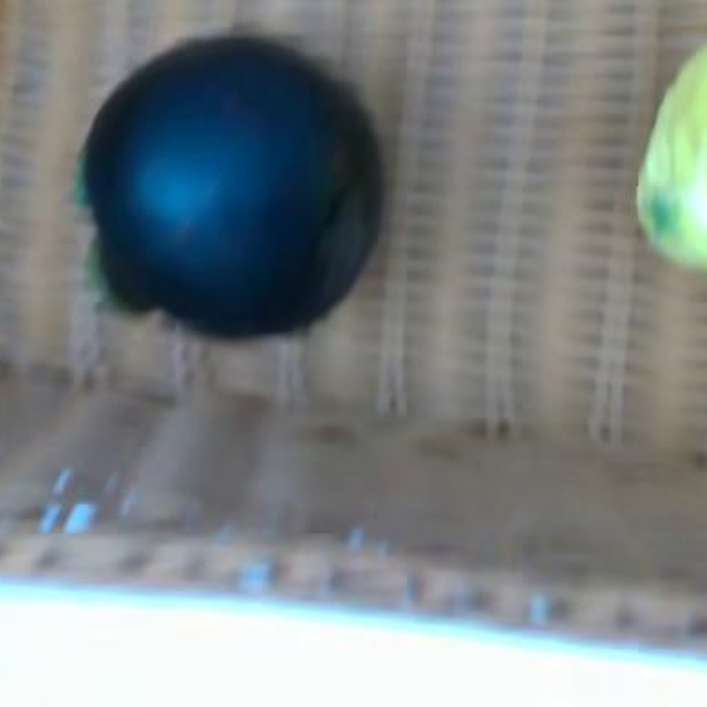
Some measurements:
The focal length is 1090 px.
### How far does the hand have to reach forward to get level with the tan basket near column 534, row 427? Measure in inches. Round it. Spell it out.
Five inches.

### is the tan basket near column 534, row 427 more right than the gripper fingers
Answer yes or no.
Yes.

